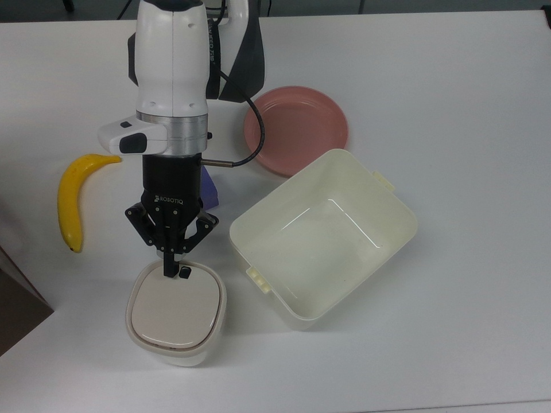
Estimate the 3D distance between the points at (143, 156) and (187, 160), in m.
0.056
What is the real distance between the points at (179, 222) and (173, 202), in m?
0.028
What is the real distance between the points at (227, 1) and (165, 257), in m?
0.355
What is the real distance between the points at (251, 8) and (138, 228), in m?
0.327
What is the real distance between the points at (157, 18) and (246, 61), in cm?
14.4
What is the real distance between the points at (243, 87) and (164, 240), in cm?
23.1
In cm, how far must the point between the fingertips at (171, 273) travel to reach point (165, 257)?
3.2
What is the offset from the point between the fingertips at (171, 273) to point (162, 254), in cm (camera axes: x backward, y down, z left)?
1.4, -2.8, 0.9
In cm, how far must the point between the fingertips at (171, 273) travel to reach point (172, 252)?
4.2
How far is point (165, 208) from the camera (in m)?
0.670
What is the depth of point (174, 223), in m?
0.666
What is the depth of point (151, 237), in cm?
68.9
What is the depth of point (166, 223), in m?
0.677
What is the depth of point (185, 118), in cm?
59.9
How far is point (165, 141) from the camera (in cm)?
60.1
